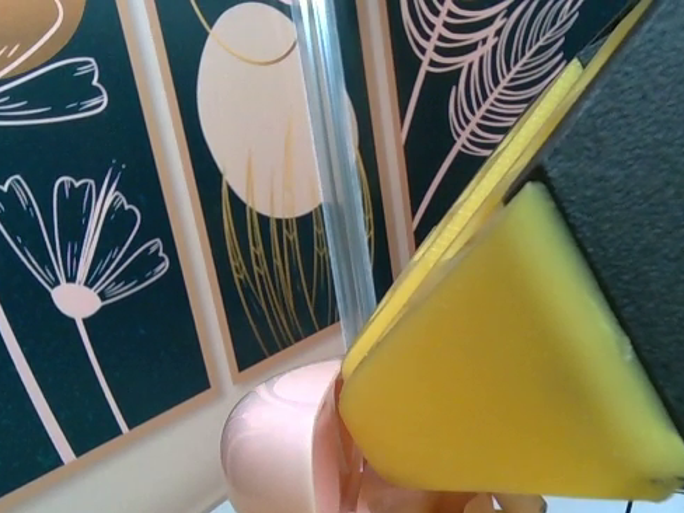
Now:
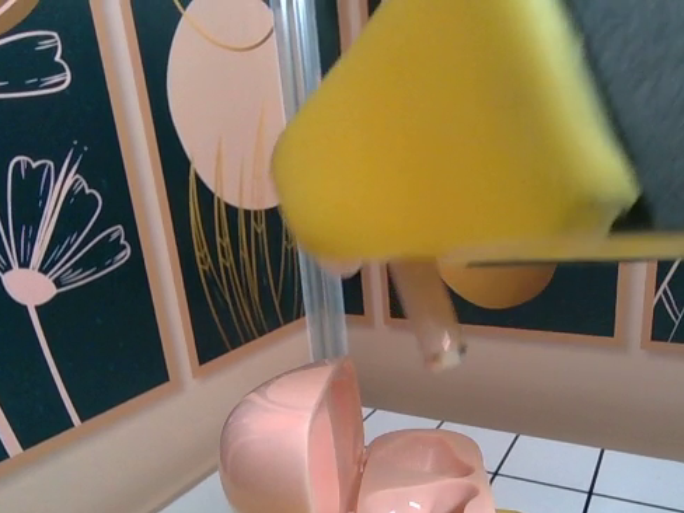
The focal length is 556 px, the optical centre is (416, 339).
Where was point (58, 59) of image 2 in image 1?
[95, 83]
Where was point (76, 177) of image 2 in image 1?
[116, 194]
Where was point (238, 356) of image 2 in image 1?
[276, 362]
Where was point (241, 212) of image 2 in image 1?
[273, 221]
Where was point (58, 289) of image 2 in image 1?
[102, 302]
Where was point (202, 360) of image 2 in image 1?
[241, 367]
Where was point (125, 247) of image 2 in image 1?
[163, 259]
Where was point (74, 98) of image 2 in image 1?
[112, 119]
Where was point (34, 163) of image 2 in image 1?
[76, 182]
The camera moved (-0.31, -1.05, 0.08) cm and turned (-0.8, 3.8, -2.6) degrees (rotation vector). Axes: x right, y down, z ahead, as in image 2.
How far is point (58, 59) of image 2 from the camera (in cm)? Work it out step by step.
Same point in image 1: (95, 83)
Lens distortion: small
Corrected for the turn = (95, 83) rotated by (0.8, -3.8, 2.6) degrees = (54, 47)
Shift in y = 47 − 59 = -12 px
Pixels from centre = 47 − 339 = -292 px
Depth = (focal length × move down − pixels from centre × move ahead) ÷ shift = (556 × (-1.05) − (-292) × 0.08) ÷ (-12) = (-583.8 − (-23.36)) ÷ (-12) = -560.44 ÷ (-12) = 46.7 cm
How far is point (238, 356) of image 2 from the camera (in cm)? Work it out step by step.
Same point in image 1: (276, 362)
Lens distortion: small
Corrected for the turn = (276, 362) rotated by (0.8, -3.8, 2.6) degrees = (235, 347)
Shift in y = 347 − 356 = -9 px, too small to triangulate
Depth by eye ≈ 69.7 cm
